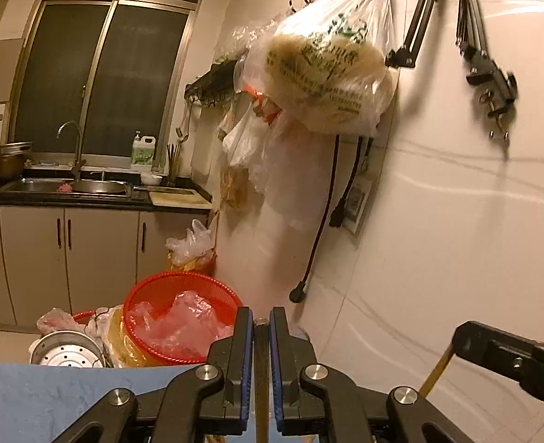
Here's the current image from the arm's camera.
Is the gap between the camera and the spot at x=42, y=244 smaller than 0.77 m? no
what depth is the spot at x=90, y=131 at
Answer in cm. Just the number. 149.7
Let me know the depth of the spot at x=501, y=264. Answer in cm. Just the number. 28.1
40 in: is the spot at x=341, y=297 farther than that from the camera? no
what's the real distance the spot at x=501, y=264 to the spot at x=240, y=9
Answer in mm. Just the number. 1705
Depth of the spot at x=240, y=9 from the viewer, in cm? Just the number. 131.3
